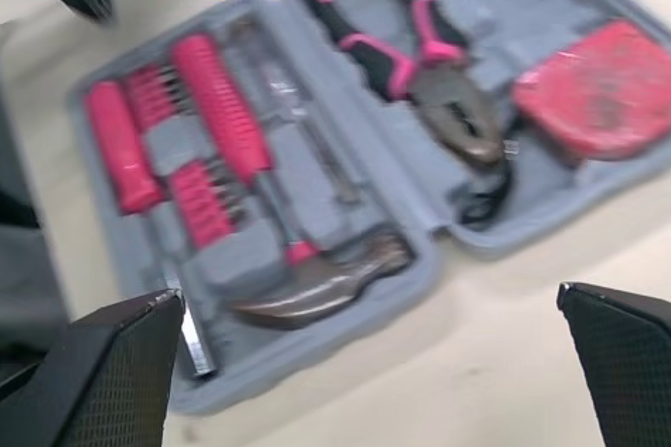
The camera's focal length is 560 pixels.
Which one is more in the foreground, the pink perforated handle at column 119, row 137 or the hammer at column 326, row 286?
The hammer.

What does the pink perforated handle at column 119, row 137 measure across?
0.8 in.

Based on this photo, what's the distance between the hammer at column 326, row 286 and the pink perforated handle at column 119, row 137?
5.3 in.

